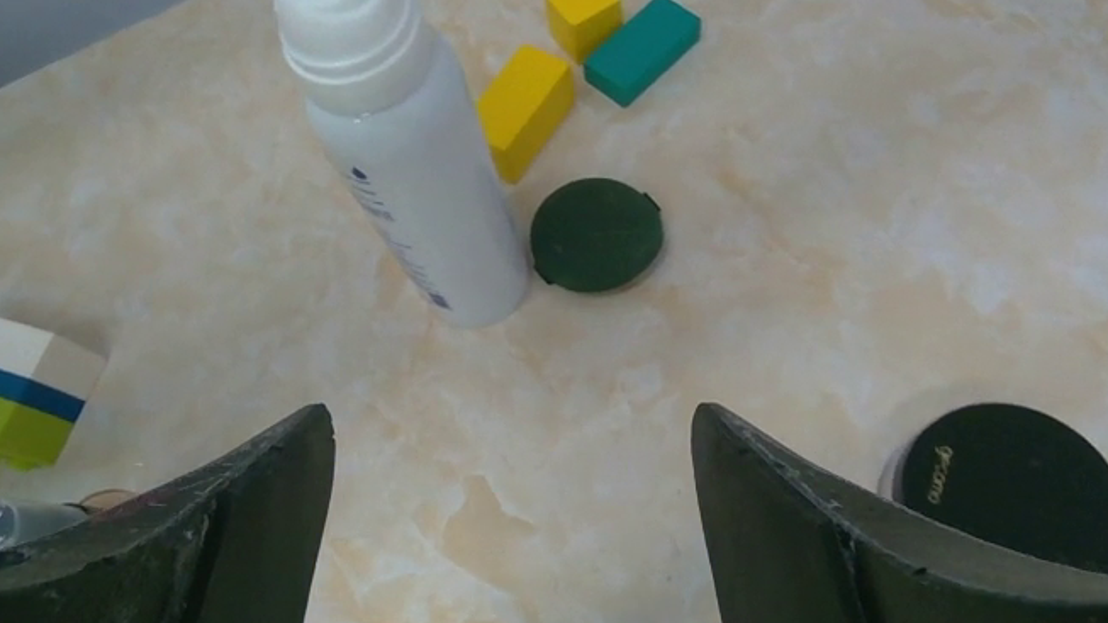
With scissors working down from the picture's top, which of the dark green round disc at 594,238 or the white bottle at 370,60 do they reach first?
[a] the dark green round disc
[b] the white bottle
[b] the white bottle
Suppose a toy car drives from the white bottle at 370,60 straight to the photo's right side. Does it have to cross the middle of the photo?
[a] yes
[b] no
[a] yes
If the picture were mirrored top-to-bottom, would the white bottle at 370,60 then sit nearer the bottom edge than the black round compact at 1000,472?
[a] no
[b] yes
[b] yes
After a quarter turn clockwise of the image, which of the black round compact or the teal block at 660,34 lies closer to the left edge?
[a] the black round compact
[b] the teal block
[a] the black round compact
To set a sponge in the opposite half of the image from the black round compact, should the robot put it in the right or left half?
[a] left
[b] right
[a] left
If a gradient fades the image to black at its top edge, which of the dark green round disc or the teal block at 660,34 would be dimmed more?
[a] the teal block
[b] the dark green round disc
[a] the teal block
